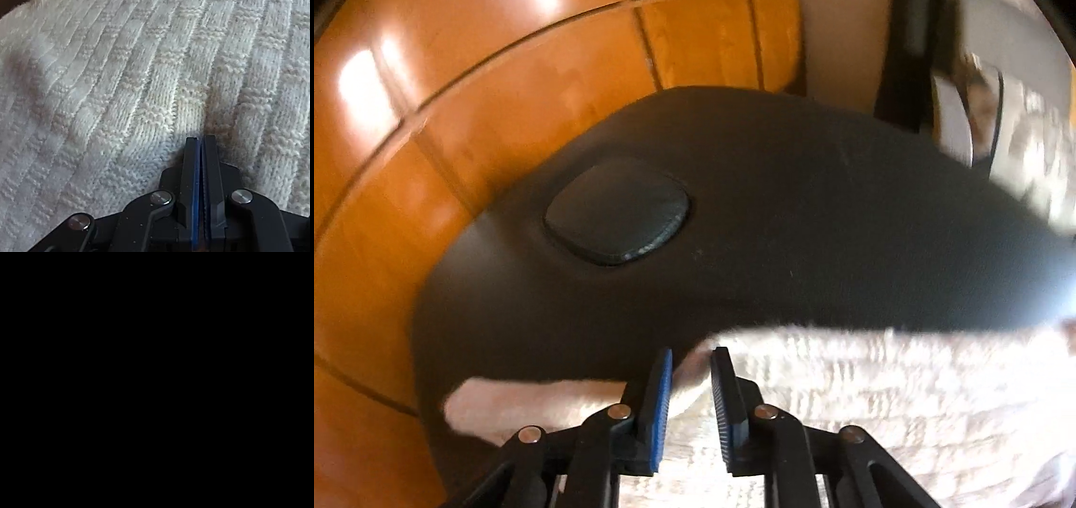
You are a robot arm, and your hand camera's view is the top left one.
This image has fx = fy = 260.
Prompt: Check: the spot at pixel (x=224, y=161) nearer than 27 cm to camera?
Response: yes

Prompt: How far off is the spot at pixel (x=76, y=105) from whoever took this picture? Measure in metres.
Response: 0.161

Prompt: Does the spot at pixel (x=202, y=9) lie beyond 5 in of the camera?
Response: yes

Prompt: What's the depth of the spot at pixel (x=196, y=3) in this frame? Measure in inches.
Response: 6.5

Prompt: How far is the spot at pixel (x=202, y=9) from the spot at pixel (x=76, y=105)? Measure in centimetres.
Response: 10.5

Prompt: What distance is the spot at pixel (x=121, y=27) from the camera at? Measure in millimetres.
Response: 185

